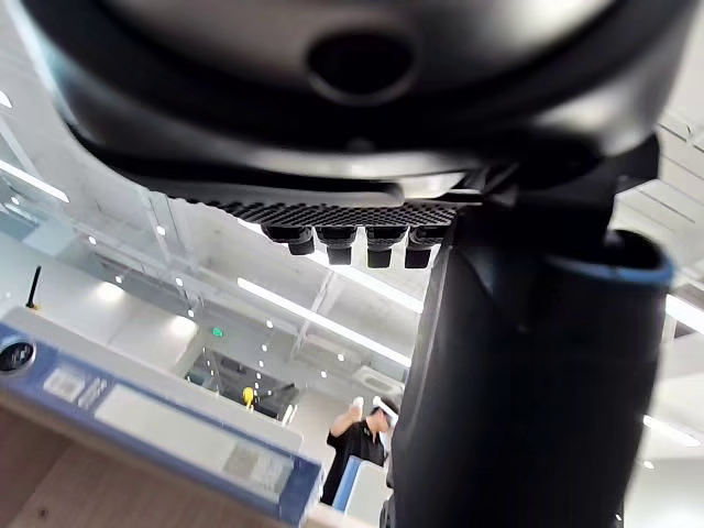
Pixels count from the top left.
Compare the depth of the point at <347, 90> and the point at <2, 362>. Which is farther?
The point at <2, 362>
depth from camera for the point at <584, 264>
4.8 cm
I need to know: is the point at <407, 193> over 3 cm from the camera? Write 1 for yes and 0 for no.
1
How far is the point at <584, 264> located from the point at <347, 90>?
4.2 cm
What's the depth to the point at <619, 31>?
3.7 cm
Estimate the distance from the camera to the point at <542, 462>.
4.8 cm
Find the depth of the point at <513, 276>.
5.0 cm
